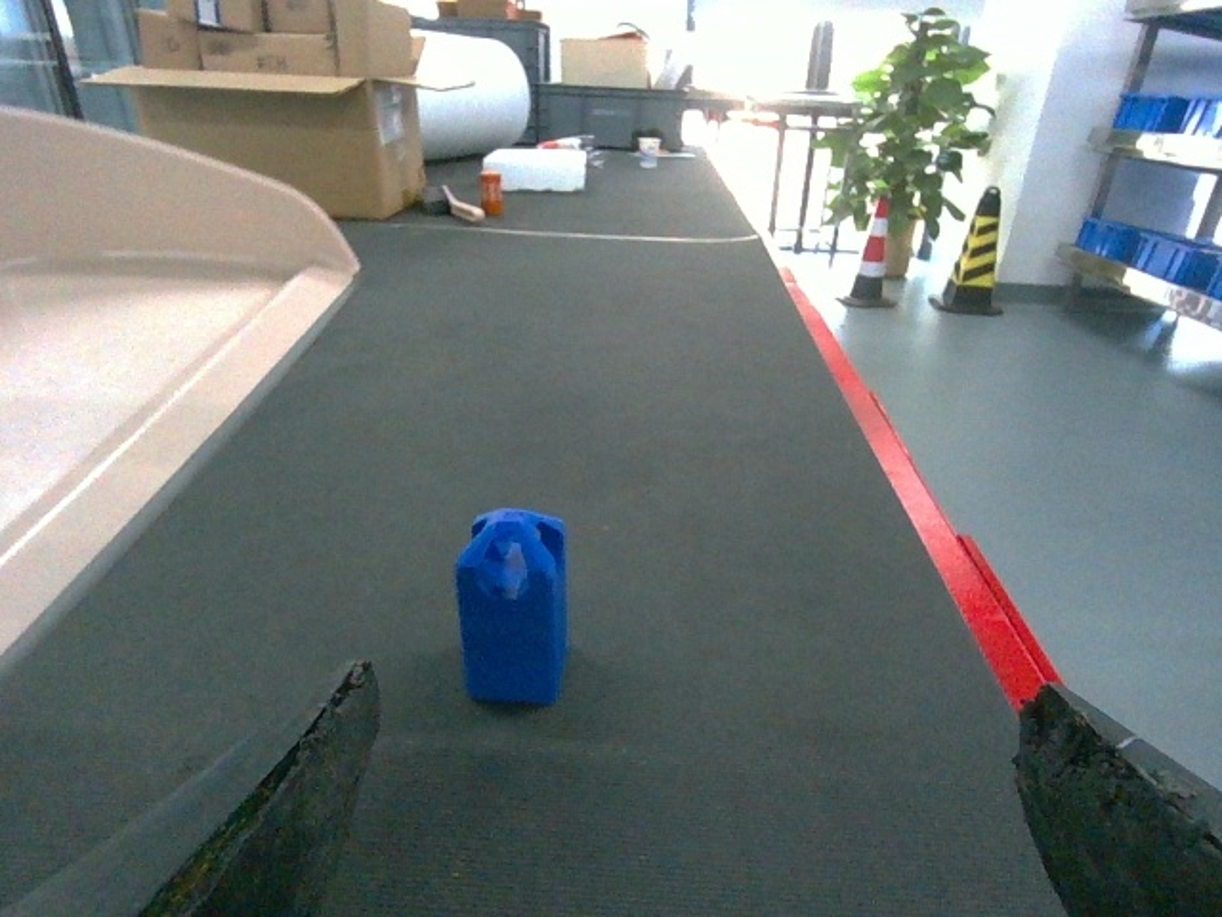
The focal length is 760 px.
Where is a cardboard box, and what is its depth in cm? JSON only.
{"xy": [167, 39], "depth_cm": 135.9}
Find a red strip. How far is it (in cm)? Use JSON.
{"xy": [1016, 658], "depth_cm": 42.8}
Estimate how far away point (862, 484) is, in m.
0.61
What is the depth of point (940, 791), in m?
0.34
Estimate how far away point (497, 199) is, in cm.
157.1
